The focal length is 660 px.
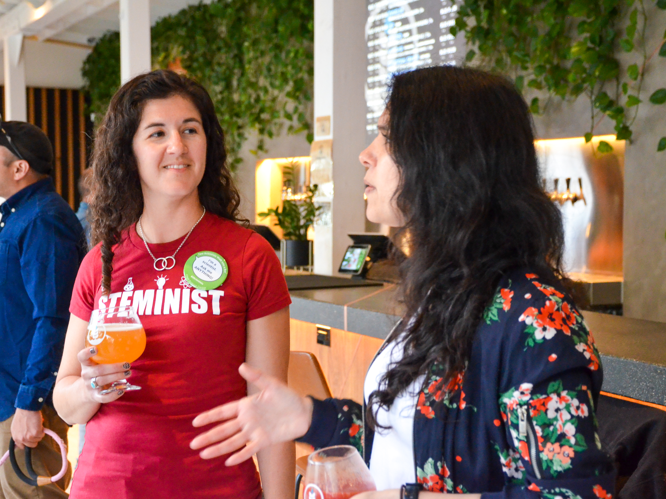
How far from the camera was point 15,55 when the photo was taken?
32.0 feet

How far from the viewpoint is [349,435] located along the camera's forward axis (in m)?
1.18

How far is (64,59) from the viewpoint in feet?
37.1

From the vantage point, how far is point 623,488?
4.63 ft

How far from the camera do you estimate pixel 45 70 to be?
36.6 ft

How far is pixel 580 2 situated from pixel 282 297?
372 centimetres

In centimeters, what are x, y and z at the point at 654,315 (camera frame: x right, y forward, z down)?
(212, 438, 44)

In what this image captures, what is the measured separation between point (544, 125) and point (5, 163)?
380cm

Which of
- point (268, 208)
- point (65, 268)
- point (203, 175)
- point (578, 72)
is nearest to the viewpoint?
point (203, 175)

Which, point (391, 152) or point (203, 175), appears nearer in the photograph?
point (391, 152)

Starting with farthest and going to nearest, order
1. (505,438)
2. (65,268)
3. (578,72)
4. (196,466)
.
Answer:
(578,72)
(65,268)
(196,466)
(505,438)

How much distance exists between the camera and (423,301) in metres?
1.06

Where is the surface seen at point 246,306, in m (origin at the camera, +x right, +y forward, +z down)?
(-0.20, 1.51, 0.13)

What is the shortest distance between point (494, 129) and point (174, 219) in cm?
86

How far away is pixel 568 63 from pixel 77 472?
4383mm

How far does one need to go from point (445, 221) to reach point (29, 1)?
922 centimetres

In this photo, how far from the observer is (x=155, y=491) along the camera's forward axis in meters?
1.39

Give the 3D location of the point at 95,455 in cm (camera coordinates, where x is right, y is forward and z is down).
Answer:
(-52, 142, 45)

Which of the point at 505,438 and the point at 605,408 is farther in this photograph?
the point at 605,408

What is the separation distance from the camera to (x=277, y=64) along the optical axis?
741 centimetres

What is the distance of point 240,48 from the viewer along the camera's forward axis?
8089 millimetres

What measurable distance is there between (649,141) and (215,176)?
11.8ft
